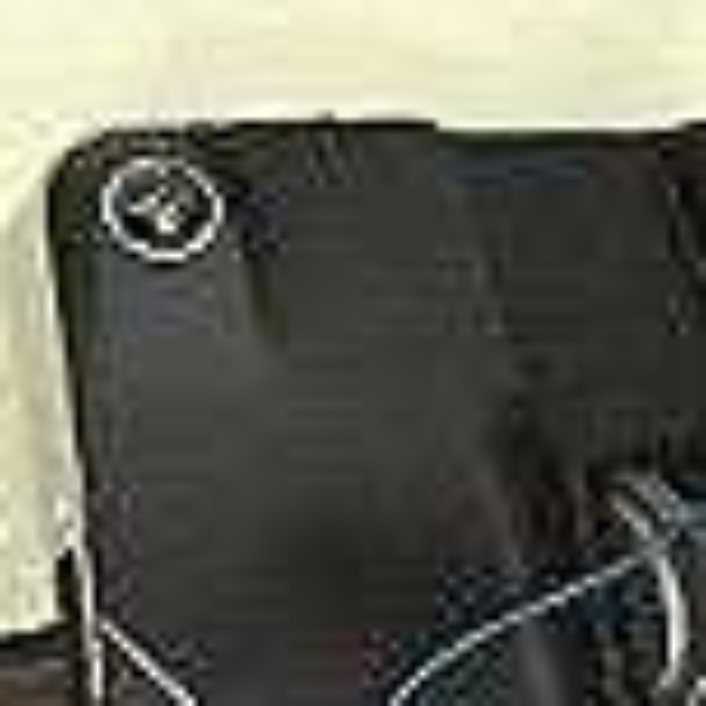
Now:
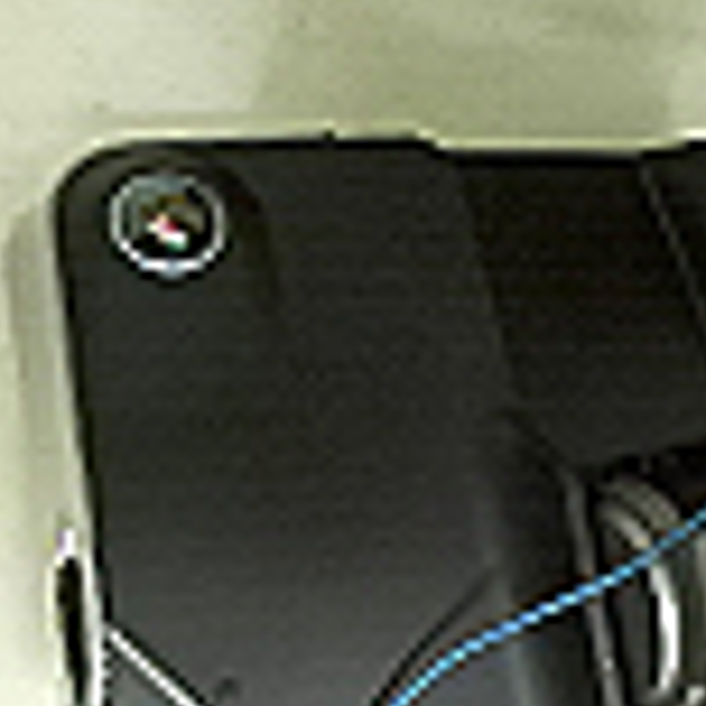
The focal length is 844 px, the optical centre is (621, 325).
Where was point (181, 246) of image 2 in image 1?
[173, 228]
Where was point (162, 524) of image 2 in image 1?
[159, 515]
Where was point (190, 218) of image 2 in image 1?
[181, 200]
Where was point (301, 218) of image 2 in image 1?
[299, 202]
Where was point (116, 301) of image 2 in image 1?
[109, 289]
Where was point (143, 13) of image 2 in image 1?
out of view
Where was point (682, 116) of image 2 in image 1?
[693, 95]
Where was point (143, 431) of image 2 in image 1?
[139, 421]
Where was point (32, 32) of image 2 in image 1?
[31, 16]
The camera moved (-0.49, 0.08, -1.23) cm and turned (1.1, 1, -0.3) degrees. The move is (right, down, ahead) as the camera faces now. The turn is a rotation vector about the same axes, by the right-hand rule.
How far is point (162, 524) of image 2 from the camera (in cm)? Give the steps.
In image 1: (159, 515)
Lens distortion: small
Without the rotation = (159, 515) rotated by (-1.1, -1, 0.3) degrees = (136, 532)
Disparity in x = 136 - 162 = -26 px
Pixels from centre = 136 - 621 = -485 px
Depth = (focal length × move right - pixels from centre × move ahead) / disparity = (844 × (-0.49) - (-485) × (-1.23)) / (-26) = (-413.56 - 596.55) / (-26) = -1010.11 / (-26) = 38.9 cm
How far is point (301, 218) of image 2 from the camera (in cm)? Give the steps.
In image 1: (299, 202)
Lens distortion: small
Without the rotation = (299, 202) rotated by (-1.1, -1, 0.3) degrees = (283, 216)
Disparity in x = 283 - 301 = -18 px
Pixels from centre = 283 - 621 = -338 px
Depth = (focal length × move right - pixels from centre × move ahead) / disparity = (844 × (-0.49) - (-338) × (-1.23)) / (-18) = (-413.56 - 415.74) / (-18) = -829.3 / (-18) = 46.1 cm
